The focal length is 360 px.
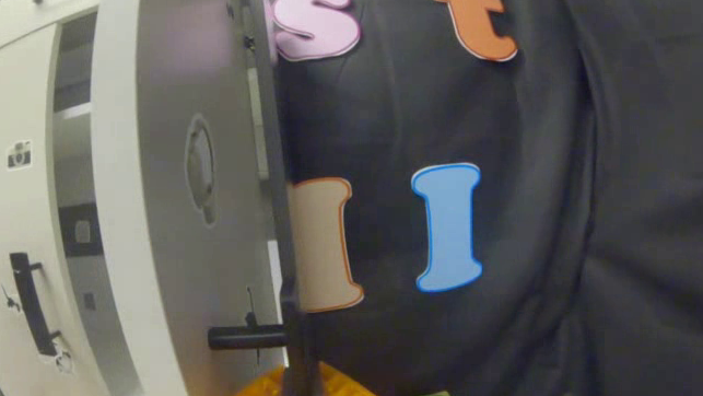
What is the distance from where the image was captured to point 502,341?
2.480 ft

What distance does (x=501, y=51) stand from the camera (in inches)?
24.75

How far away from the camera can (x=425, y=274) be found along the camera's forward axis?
2.374 ft

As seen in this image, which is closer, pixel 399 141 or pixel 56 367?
pixel 56 367

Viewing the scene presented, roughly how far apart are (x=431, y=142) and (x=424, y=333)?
0.48 metres

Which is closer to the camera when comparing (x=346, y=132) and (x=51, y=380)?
(x=51, y=380)

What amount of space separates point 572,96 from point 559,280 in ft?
1.52

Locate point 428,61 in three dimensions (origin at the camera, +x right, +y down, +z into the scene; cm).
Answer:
(16.3, -31.0, 65.1)

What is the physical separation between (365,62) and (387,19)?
0.13 metres

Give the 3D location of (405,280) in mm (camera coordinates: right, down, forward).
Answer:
(118, 196, 726)

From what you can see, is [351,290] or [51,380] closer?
[51,380]

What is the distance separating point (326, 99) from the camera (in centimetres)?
66.0

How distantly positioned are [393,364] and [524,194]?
1.759 feet

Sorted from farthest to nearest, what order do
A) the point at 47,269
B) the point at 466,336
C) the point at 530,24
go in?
the point at 466,336 → the point at 530,24 → the point at 47,269

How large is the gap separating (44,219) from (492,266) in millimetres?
799

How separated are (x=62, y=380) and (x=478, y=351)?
2.856 ft

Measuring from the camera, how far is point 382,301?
28.85 inches

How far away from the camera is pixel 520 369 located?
2.535 ft

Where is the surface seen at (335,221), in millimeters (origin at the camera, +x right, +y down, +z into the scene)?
(-32, 53, 700)

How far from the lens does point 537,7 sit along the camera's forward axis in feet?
1.94

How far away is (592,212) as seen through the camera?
0.66 meters

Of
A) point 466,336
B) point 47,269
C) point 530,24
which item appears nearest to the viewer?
point 47,269

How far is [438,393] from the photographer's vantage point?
0.78 meters
